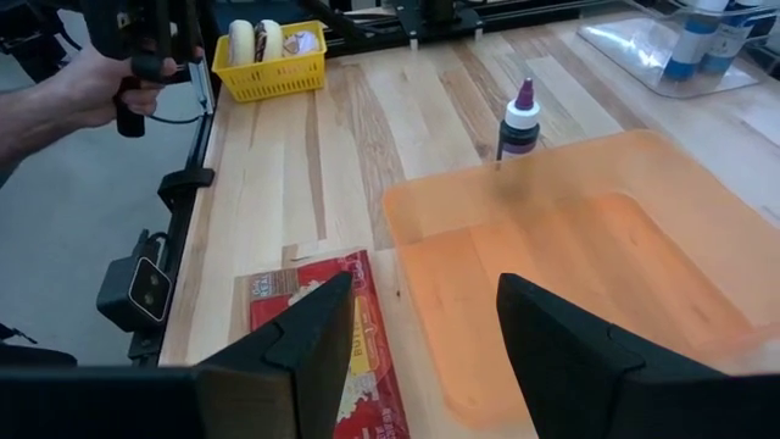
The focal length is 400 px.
**Question:** Quick one: is the gripper right or left of the small violet food-colour bottle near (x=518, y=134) in the frame?
A: right B: left
**Answer:** B

**Question:** Sideways direction to move the gripper toward the red popcorn packet?
A: right B: left
**Answer:** B

**Question:** is the orange bin near (x=602, y=217) on the right of the claw?
A: Yes B: No
**Answer:** A

**Question:** Tell me whether the orange bin near (x=602, y=217) needs to go down or up in the image to reach the red popcorn packet.
A: down B: up
**Answer:** A

